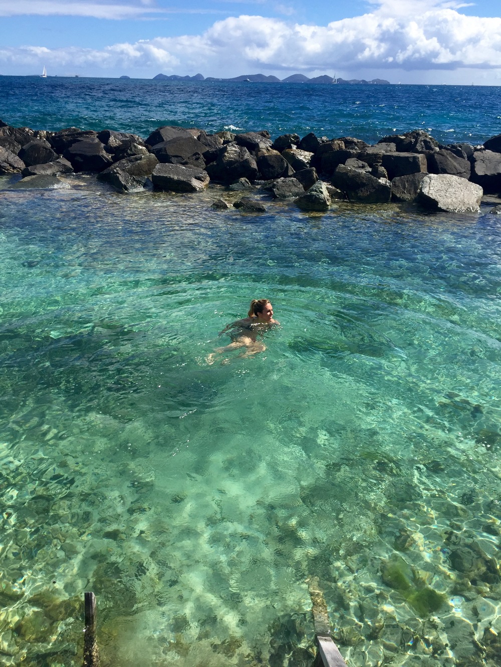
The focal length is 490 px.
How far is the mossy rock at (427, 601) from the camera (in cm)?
423.8
